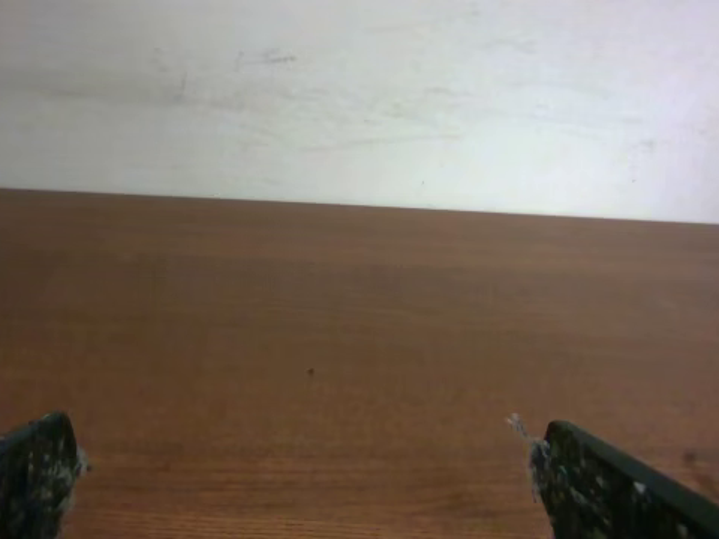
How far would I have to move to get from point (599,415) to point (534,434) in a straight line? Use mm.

57

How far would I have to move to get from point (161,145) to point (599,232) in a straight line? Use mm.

546

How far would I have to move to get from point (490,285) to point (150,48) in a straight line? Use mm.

442

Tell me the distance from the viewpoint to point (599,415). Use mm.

349

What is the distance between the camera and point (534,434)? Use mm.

327

